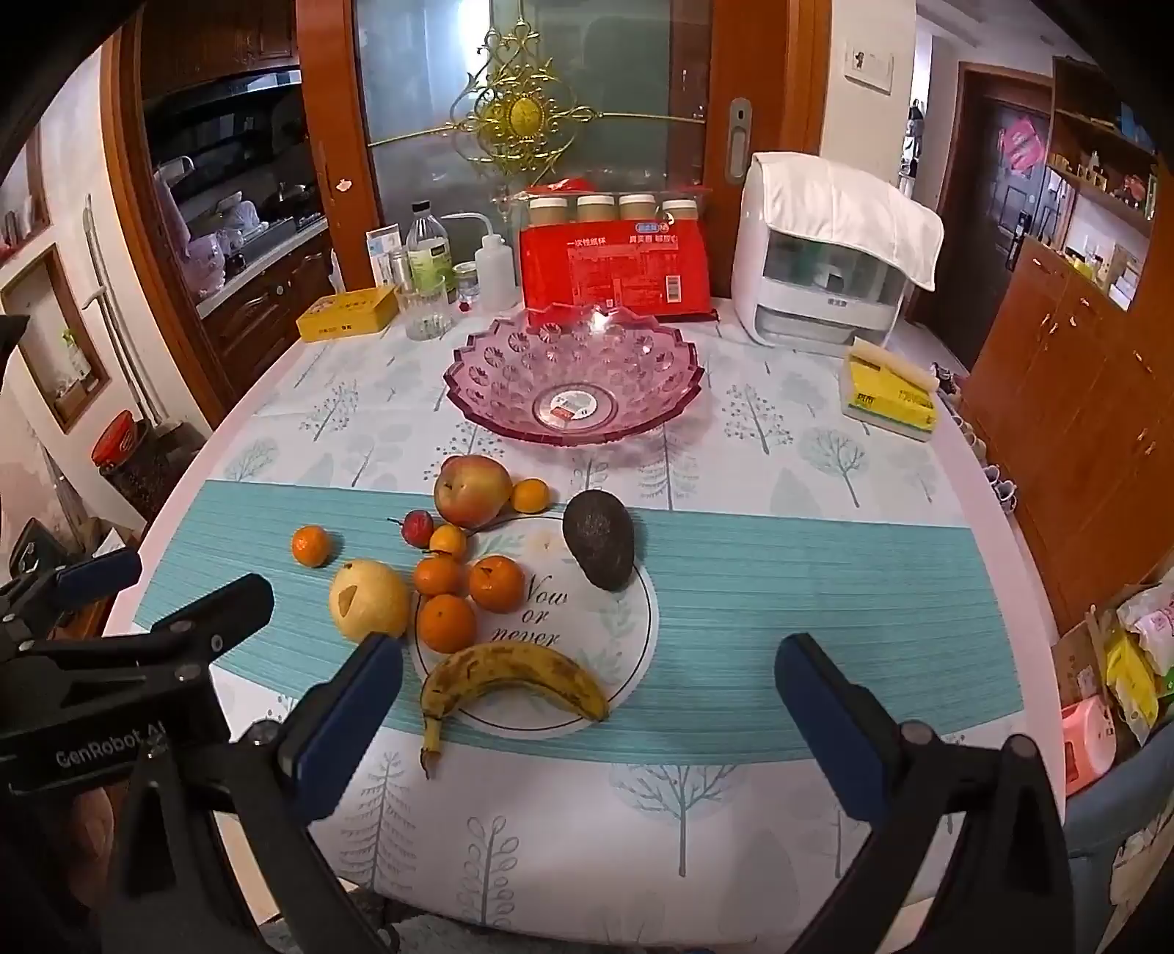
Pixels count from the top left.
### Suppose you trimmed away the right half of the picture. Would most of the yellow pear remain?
Yes

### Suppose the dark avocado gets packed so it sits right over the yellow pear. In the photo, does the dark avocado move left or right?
Left

